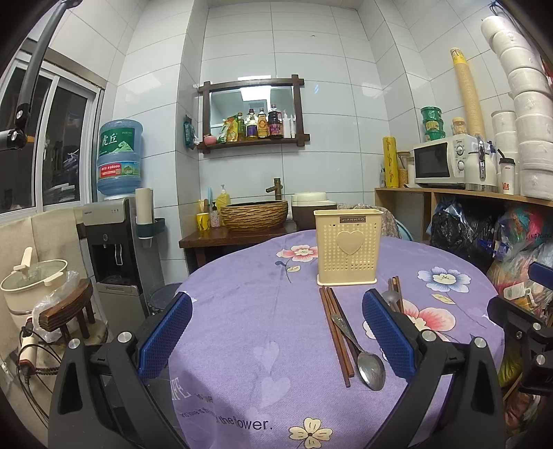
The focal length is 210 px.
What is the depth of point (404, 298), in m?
0.336
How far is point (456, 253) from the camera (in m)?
0.654
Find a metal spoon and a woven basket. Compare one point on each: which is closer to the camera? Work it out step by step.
Metal spoon: at (369, 363), depth ≈ 19.4 cm
Woven basket: at (244, 217), depth ≈ 104.1 cm
Depths: 19.4 < 104.1
Answer: metal spoon
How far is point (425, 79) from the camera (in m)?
0.965
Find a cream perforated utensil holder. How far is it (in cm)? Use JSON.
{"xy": [348, 234], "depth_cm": 40.1}
